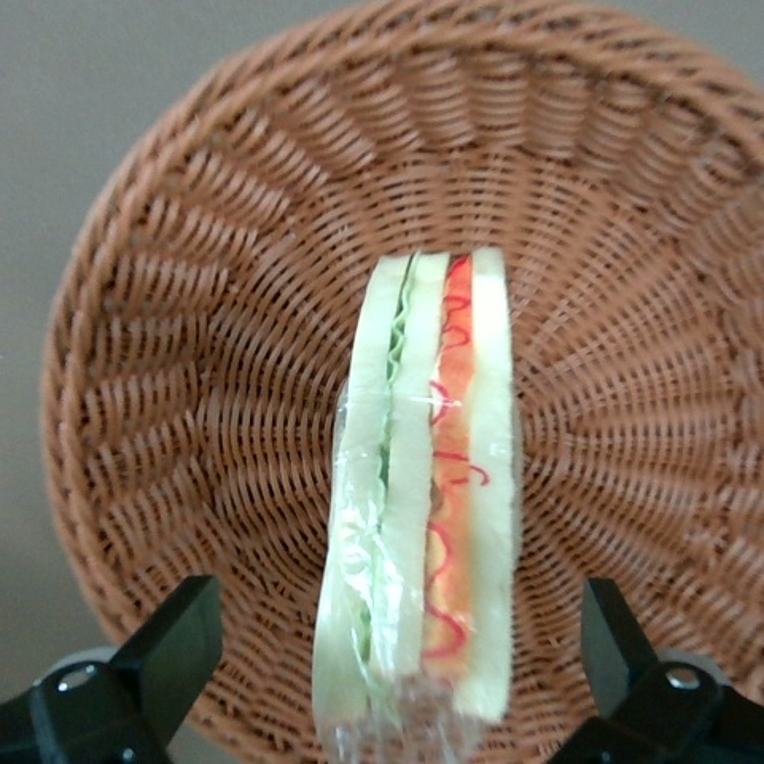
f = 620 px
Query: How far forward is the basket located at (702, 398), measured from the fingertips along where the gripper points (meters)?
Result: Approx. 0.092 meters.
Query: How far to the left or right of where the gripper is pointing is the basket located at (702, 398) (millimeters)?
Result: Roughly 114 millimeters to the right.
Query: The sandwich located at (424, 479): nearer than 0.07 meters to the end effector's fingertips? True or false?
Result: true
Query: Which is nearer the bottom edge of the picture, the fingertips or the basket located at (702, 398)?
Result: The fingertips are nearer the bottom of the picture than the basket located at (702, 398).
